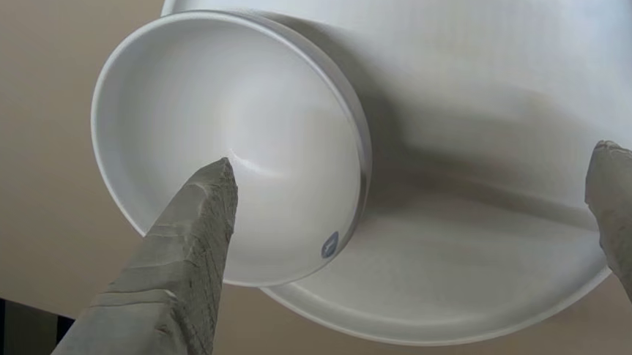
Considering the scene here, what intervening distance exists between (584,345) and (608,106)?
0.14 meters

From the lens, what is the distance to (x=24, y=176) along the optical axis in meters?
0.34

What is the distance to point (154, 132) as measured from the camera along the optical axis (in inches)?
9.02

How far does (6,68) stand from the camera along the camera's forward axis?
12.04 inches

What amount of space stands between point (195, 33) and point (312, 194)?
0.10 metres

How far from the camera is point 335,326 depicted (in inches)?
11.10

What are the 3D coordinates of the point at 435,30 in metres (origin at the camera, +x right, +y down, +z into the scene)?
(0.054, -0.067, 0.211)

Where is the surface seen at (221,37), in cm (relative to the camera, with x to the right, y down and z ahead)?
(-4.0, -6.0, 21.0)

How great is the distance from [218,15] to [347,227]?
0.312 ft

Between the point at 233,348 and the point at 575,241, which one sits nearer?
the point at 575,241

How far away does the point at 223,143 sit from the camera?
265mm

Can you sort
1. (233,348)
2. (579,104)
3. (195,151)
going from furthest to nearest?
1. (233,348)
2. (195,151)
3. (579,104)

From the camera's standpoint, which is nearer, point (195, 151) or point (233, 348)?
point (195, 151)

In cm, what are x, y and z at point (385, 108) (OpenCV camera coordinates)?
(3.5, -3.4, 23.4)

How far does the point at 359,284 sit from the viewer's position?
282 millimetres

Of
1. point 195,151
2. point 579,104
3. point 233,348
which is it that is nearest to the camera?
point 579,104

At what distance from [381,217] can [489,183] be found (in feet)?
0.20

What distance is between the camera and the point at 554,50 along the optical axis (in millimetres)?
196

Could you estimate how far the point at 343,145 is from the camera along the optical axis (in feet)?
0.81

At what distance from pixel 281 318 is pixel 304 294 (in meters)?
0.04

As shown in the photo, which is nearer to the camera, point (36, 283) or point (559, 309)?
point (559, 309)

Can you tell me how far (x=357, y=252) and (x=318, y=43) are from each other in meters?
0.12

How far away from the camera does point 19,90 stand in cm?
31.0
